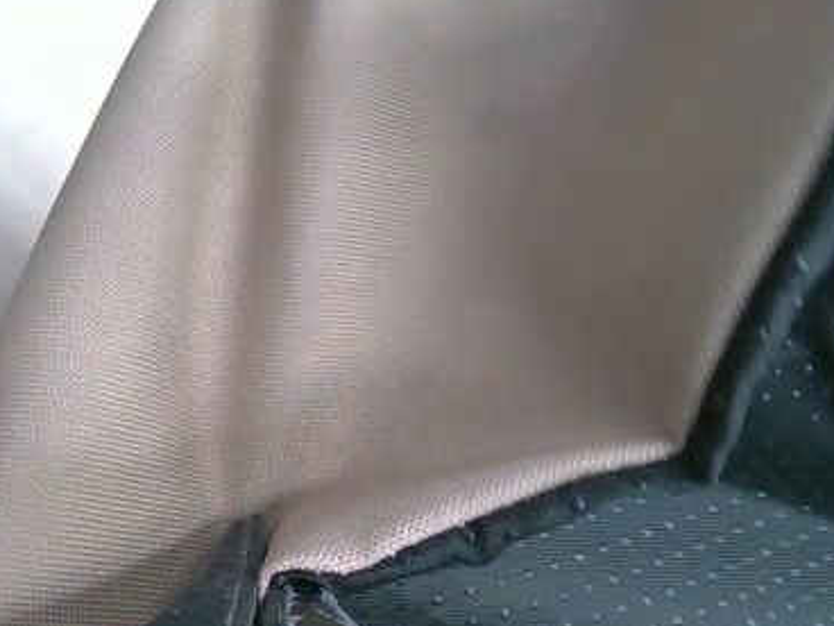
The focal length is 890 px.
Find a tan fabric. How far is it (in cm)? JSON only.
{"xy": [449, 159], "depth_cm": 20.3}
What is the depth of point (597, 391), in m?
0.197
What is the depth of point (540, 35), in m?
0.215
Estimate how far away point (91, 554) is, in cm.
15.0
